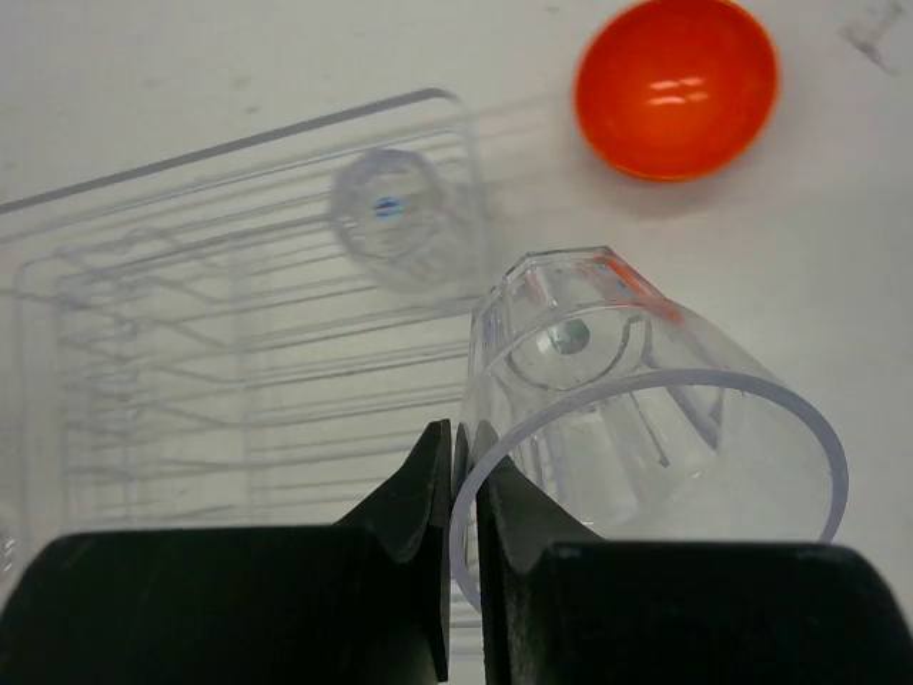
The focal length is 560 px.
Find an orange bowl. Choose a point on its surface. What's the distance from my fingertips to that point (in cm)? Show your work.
Where the fingertips would meet: pixel (462, 419), depth: about 14.9 cm
Orange bowl: pixel (676, 77), depth: about 34.5 cm
Forward = object depth - fingertip depth = 34.5 - 14.9 = 19.6 cm
Right of the fingertips: about 13.1 cm
Down from the fingertips: about -18.8 cm
Distance = sqrt(forward^2 + right^2 + down^2) = sqrt(19.6^2 + 13.1^2 + (-18.8)^2) = 30.2 cm
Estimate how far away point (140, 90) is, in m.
0.476
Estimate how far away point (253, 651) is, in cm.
3.0
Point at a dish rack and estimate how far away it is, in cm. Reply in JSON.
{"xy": [207, 367], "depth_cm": 43.7}
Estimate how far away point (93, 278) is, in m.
0.472
